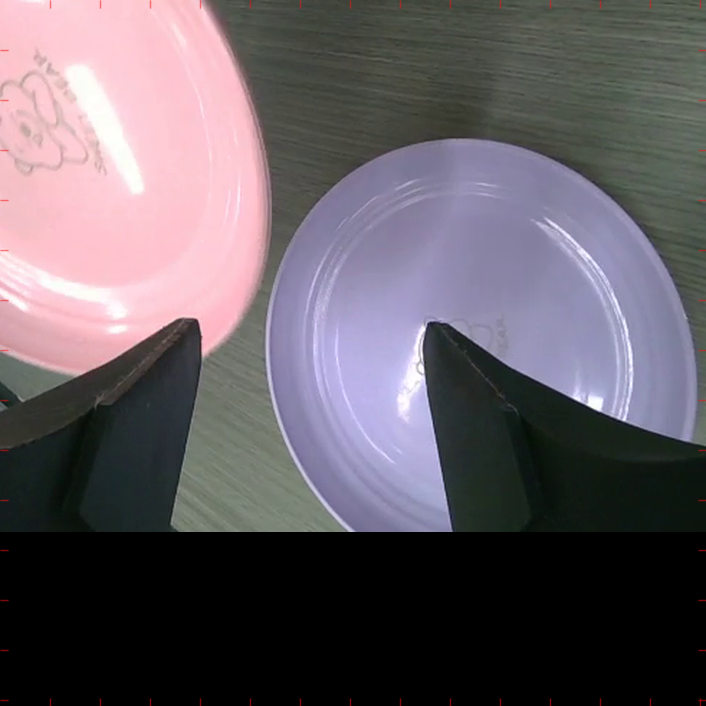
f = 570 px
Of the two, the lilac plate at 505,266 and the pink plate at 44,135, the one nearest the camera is the pink plate.
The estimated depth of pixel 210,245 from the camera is 7.4 inches.
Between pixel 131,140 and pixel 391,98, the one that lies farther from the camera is pixel 391,98.
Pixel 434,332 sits 5.7 inches from the camera.
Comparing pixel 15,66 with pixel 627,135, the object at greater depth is pixel 627,135.
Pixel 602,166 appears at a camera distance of 9.9 inches.
